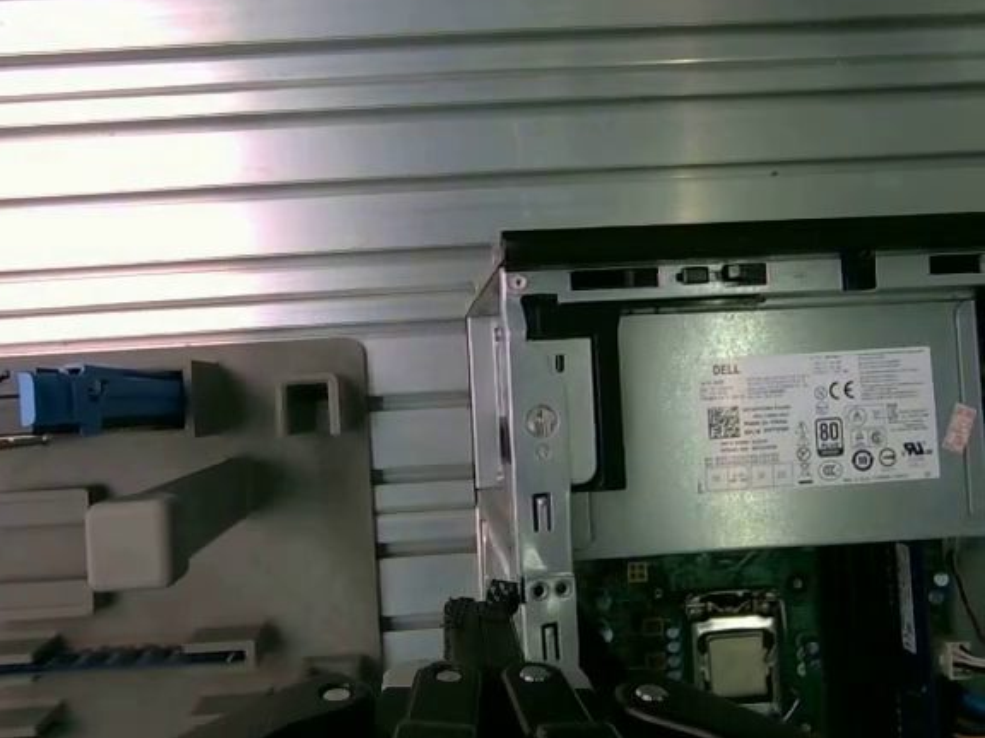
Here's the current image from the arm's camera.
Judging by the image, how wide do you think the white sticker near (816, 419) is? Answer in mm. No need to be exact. 41 millimetres
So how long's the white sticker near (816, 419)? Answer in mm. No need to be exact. 76 millimetres
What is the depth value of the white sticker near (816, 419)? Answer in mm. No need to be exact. 213 millimetres
